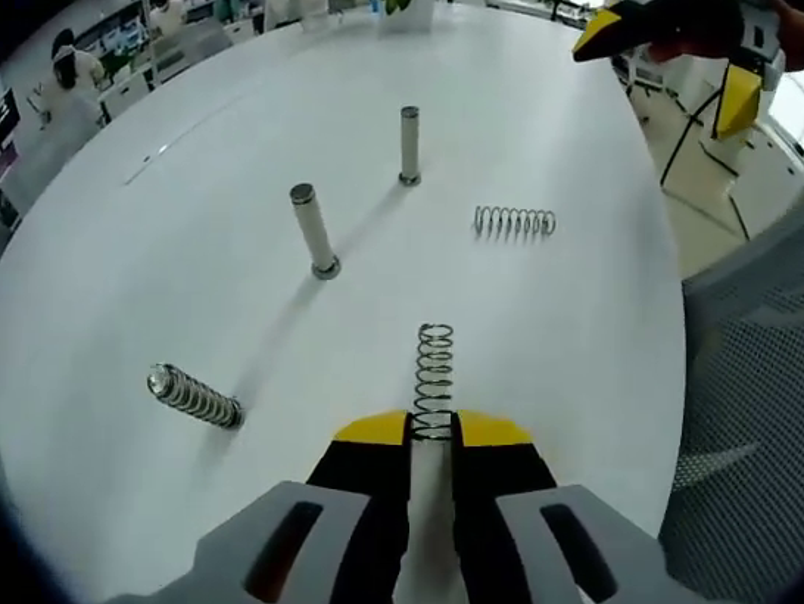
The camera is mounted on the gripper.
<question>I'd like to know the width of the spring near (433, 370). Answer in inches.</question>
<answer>0.7 in</answer>
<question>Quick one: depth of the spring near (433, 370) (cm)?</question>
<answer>14.2 cm</answer>
